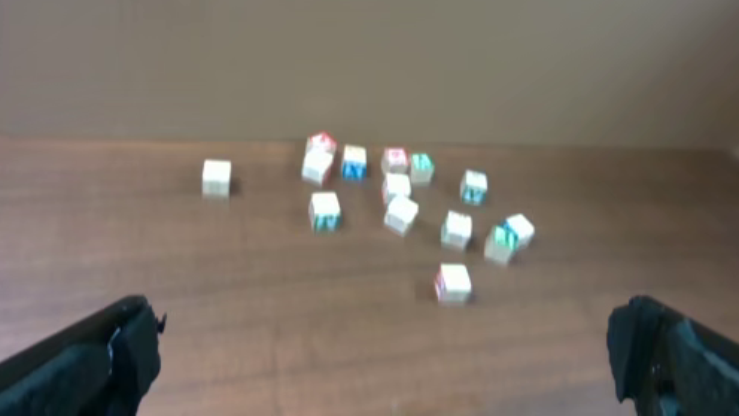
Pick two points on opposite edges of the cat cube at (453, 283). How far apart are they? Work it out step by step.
True size ≈ 4.3 cm
Endpoints: (453, 264), (453, 303)
Size in the image = 303 − 264 = 39 px
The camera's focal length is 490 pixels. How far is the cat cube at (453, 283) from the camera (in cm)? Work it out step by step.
Distance = focal length × true size ÷ size in the image = 490 × 4.3 ÷ 39 = 54.0 cm
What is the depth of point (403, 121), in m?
0.725
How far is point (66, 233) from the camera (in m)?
0.497
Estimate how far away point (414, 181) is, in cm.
68.4
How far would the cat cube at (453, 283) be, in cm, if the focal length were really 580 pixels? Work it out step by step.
Distance = focal length × true size ÷ size in the image = 580 × 4.3 ÷ 39 = 63.9 cm
